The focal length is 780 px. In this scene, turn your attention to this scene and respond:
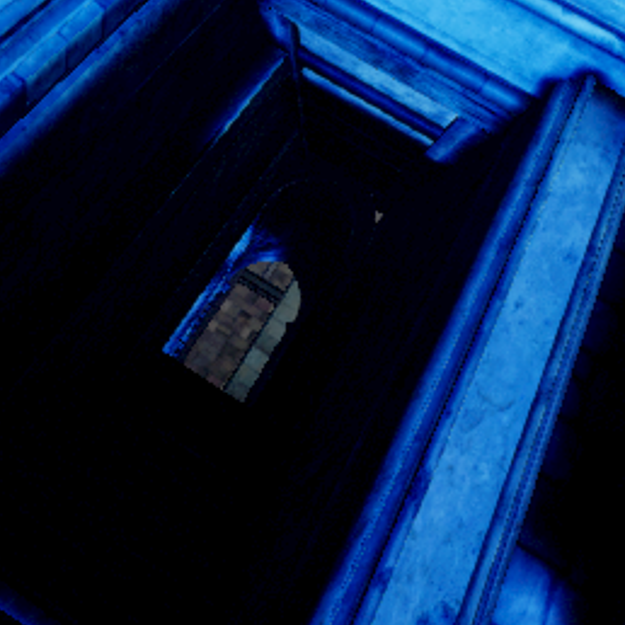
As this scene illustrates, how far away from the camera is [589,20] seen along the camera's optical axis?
4.66 meters

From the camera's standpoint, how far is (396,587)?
120 inches

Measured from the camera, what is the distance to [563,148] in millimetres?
4479

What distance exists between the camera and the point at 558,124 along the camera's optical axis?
470 centimetres

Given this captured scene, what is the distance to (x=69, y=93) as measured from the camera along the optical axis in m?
3.81

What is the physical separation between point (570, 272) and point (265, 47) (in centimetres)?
445

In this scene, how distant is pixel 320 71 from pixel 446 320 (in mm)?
4597

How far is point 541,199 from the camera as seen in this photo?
13.9 feet

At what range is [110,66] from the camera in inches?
162

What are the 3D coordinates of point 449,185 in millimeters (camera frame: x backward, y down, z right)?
(-7305, -1204, 1210)

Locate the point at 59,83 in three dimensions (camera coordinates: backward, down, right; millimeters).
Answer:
(-3742, -1174, -1297)

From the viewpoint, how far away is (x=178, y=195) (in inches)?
259

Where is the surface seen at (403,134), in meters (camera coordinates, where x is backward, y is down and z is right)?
(-8.98, -2.08, 0.99)

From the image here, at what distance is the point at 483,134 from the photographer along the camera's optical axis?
255 inches

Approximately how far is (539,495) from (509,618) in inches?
23.6

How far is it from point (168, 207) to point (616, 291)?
11.7 feet

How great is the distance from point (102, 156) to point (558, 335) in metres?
2.98
